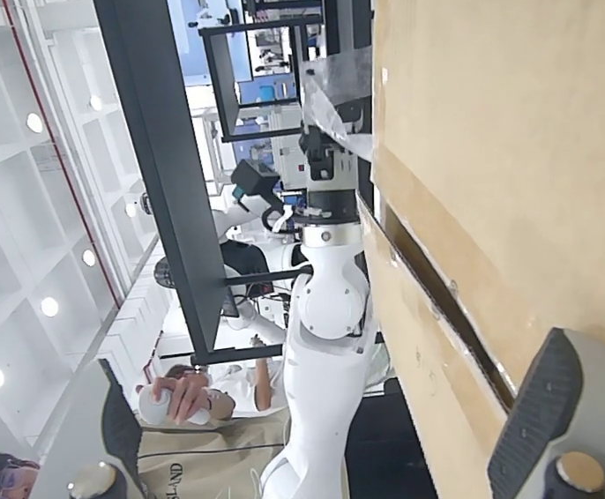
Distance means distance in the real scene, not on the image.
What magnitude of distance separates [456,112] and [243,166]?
39.4cm

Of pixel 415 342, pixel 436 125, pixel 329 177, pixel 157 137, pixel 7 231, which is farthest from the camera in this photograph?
pixel 7 231

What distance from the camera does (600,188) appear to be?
3.31 inches

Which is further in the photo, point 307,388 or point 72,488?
point 307,388

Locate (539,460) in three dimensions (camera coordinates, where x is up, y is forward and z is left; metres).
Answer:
(-0.040, 0.071, -0.044)

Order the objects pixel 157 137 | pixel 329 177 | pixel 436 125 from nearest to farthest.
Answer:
pixel 436 125
pixel 329 177
pixel 157 137

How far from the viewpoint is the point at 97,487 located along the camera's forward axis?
7.5cm

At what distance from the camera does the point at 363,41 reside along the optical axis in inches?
25.49

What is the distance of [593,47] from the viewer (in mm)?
84

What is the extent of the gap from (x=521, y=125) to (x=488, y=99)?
0.072 ft

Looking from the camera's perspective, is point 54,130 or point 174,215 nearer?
point 174,215

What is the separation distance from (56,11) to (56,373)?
365.4cm

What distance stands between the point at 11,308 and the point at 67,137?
1902mm

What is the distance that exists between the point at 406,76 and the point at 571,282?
144 millimetres

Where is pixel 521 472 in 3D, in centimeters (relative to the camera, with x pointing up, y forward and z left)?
(-4.4, 7.3, -4.2)

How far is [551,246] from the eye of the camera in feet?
0.335

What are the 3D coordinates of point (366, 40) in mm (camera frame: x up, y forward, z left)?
(293, 646, -88)

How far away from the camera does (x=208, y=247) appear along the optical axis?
938 millimetres

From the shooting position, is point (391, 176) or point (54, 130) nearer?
point (391, 176)

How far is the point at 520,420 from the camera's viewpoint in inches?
3.25

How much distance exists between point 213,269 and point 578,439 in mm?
921

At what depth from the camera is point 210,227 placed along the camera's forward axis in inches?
38.10

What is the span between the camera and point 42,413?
13.298 feet
